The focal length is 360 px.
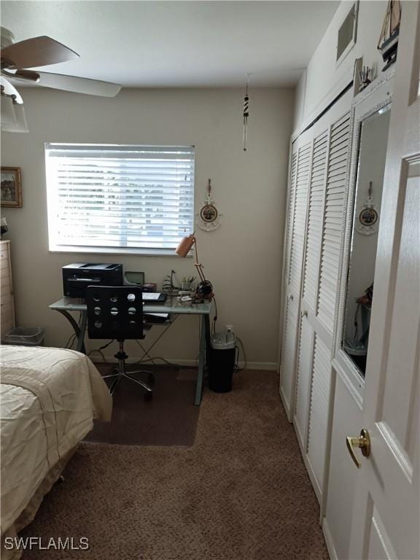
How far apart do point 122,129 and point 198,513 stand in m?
3.04

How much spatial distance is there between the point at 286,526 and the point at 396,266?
5.23 feet

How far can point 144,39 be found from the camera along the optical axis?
7.28ft

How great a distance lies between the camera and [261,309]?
3.51 meters

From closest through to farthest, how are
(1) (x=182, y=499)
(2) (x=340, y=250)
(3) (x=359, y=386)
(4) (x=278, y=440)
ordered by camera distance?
1. (3) (x=359, y=386)
2. (2) (x=340, y=250)
3. (1) (x=182, y=499)
4. (4) (x=278, y=440)

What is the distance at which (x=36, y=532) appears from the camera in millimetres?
1723

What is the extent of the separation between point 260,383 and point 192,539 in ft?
5.58

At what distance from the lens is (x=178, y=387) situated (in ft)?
10.5

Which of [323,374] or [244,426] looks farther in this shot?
[244,426]

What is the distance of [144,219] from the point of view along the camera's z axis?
3531 millimetres

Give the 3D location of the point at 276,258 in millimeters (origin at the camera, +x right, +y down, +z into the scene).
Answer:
(624, -201, 3410)

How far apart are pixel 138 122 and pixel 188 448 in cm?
273

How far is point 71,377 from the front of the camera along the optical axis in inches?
78.2

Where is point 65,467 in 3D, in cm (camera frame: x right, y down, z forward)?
(-85, 110, 214)

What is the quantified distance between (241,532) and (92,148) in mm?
3225

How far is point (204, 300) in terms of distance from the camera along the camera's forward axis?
317cm

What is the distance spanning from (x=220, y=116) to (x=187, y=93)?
35 centimetres

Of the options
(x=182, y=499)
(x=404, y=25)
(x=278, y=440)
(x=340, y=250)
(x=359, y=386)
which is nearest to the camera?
(x=404, y=25)

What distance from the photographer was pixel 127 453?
2.31 metres

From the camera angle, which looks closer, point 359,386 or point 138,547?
point 359,386

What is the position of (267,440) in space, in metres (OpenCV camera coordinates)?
(0.39, 1.08, 2.46)

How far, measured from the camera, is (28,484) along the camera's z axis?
148cm
